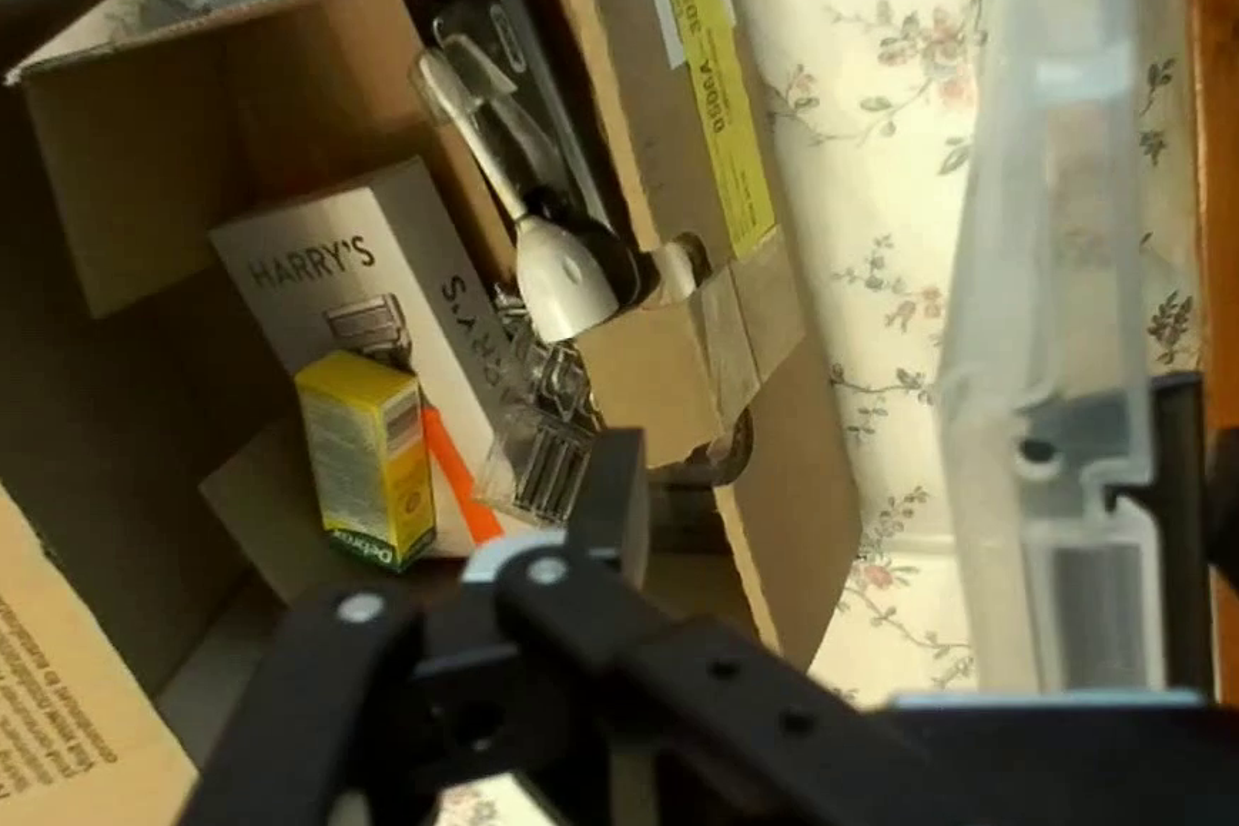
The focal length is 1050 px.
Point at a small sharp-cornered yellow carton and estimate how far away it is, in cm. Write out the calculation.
Position in the image: (358, 395)
Edge pixels: (313, 471), (426, 451)
Size in the image = sqrt((426 - 313)**2 + (471 - 451)**2) = 115 px
True size ~ 4.8 cm
Distance from the camera = focal length * true size / size in the image = 1050 * 4.8 / 115 = 43.8 cm
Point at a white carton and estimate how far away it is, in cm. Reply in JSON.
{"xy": [345, 260], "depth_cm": 41.7}
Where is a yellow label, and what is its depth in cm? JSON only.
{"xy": [706, 32], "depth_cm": 35.9}
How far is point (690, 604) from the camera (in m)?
0.45
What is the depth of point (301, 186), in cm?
46.3
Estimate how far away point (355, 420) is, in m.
0.42
